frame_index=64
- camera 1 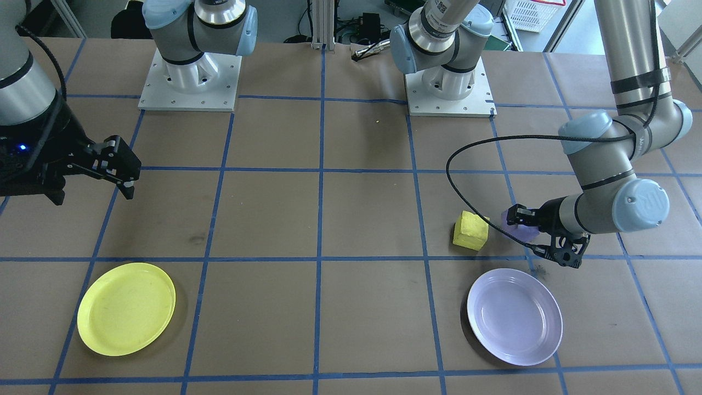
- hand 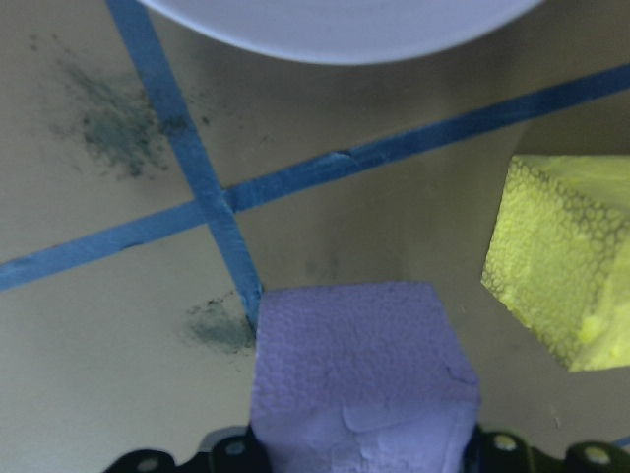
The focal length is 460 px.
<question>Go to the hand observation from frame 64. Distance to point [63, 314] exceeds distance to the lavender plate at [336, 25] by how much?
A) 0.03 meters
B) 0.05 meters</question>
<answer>B</answer>
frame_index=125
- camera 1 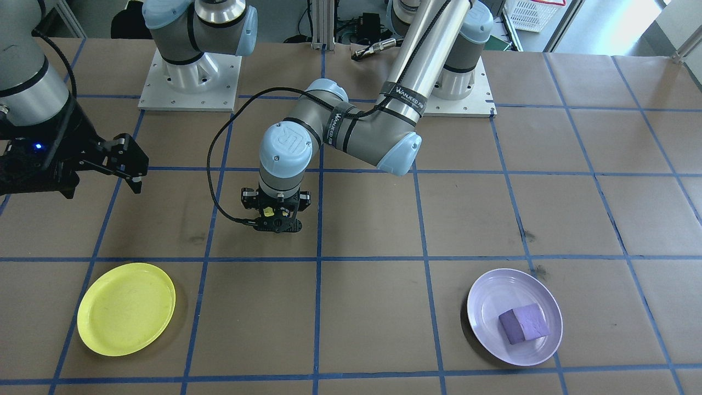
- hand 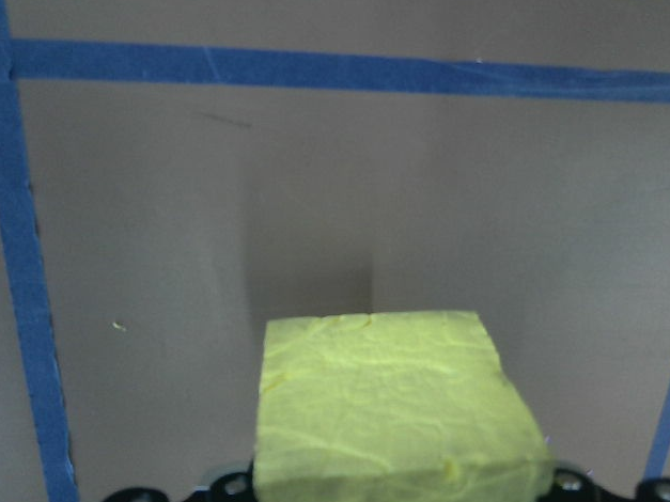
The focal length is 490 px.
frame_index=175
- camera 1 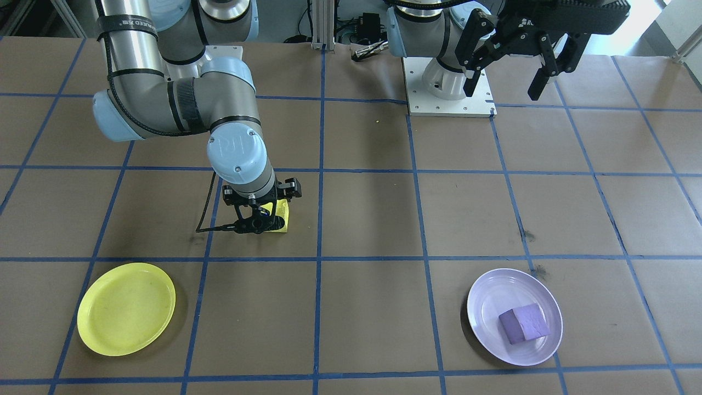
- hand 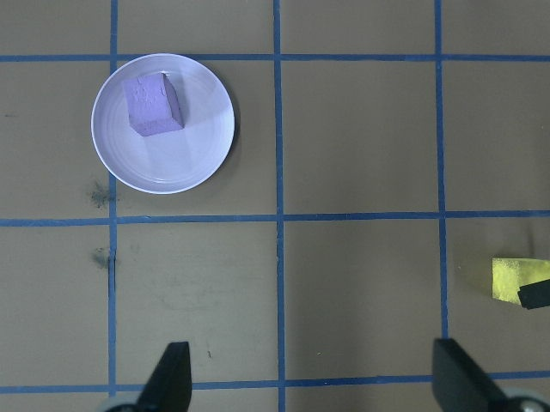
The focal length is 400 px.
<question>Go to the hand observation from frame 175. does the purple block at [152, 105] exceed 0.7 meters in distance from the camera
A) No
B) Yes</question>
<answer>A</answer>
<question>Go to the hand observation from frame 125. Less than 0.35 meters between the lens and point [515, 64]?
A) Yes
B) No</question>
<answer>A</answer>
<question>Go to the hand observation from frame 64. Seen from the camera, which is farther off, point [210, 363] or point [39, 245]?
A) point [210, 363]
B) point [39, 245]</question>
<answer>A</answer>
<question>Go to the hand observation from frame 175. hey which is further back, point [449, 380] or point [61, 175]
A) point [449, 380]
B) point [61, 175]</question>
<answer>B</answer>
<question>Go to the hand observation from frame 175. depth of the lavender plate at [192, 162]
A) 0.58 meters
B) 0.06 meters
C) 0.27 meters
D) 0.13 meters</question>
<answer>A</answer>
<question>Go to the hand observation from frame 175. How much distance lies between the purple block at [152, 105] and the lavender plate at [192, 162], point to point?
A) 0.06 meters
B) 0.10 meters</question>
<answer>B</answer>
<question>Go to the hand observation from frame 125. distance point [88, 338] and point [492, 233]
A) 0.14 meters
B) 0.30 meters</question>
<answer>A</answer>
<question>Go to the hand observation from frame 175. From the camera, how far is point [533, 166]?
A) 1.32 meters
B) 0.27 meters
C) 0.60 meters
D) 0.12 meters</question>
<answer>C</answer>
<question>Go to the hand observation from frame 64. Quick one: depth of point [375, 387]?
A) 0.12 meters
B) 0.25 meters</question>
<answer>A</answer>
